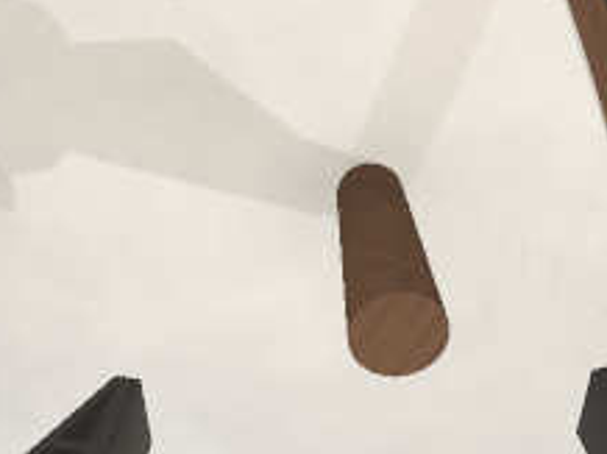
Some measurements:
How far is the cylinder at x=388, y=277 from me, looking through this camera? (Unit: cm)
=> approximately 13.0 cm
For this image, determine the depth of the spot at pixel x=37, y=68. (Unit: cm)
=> approximately 18.4 cm
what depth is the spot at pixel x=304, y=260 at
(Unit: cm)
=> approximately 20.9 cm
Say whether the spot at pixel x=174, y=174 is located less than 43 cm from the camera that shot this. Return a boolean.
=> true
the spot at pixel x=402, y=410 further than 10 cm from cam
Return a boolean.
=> true
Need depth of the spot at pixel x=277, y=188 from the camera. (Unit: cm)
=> approximately 19.9 cm
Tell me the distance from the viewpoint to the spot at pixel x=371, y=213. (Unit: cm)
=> approximately 16.0 cm
